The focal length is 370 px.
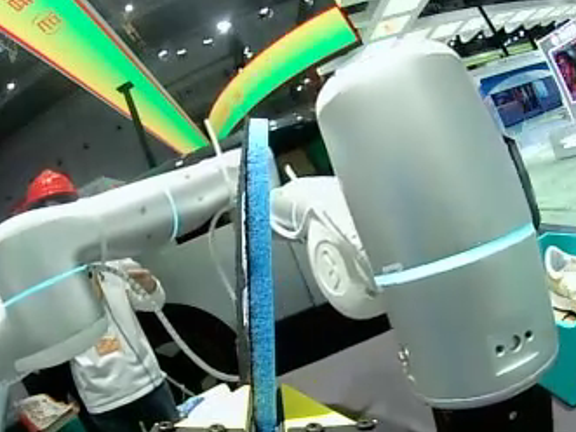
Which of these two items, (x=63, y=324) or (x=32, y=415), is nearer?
(x=63, y=324)

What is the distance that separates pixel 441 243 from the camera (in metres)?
0.156

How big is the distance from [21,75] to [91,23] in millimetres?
1530

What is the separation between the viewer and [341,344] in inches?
105.46

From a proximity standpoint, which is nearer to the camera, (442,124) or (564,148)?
(442,124)

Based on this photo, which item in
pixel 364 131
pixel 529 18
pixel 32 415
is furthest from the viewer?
pixel 529 18

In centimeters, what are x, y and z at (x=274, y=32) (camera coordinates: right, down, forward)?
(-22.0, -352.4, 644.6)

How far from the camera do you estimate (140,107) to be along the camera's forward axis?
6148 mm

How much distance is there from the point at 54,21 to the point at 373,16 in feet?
18.833

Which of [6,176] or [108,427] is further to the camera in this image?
[6,176]

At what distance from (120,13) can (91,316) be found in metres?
6.260

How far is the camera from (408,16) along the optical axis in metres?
6.563

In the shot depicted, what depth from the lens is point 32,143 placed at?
5.614 meters

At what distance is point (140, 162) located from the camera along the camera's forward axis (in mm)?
5966

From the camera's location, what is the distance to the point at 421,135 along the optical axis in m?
0.159

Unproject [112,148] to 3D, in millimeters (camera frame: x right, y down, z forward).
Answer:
(-3032, -1232, 5863)

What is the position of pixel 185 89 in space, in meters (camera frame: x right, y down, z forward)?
(-1.903, -2.432, 6.546)

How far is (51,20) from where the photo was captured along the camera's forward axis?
4.177m

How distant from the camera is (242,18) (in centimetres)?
612.4

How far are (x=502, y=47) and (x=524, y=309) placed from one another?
904.1cm

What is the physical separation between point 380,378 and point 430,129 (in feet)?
2.380

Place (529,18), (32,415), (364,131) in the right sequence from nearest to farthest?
(364,131) < (32,415) < (529,18)

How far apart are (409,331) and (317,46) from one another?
6581 mm
